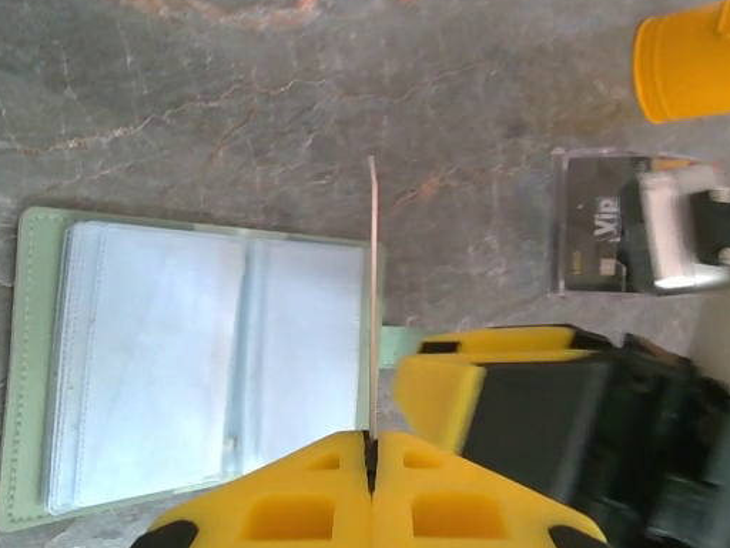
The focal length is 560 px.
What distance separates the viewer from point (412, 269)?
301 mm

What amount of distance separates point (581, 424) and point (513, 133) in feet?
0.79

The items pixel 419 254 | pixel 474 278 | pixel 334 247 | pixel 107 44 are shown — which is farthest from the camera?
pixel 474 278

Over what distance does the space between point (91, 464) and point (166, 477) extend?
2.8 cm

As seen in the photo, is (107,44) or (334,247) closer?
(107,44)

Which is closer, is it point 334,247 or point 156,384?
point 156,384

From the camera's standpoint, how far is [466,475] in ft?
0.25

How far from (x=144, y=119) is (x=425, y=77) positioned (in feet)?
0.52

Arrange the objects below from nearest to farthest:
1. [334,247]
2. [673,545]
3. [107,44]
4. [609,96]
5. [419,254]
[673,545] → [107,44] → [334,247] → [419,254] → [609,96]

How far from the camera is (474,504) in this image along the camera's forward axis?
0.233ft

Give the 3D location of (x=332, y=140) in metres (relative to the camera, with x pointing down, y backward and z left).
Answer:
(-0.062, -0.260, 0.015)

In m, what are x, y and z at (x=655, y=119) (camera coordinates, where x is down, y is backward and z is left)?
(-0.137, -0.487, -0.256)

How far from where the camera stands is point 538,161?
0.38m

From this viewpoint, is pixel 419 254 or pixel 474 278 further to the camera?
pixel 474 278

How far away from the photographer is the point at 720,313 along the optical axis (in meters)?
0.17

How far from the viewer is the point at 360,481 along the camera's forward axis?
74 mm

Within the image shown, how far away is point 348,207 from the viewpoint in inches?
10.58

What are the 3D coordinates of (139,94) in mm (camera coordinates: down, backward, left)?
(-65, -200, 82)

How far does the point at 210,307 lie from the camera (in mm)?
216

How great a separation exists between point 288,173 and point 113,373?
0.11 metres

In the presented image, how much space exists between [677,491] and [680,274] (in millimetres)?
63

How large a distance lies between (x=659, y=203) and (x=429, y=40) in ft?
0.57

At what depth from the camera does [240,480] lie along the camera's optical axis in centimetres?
7.4
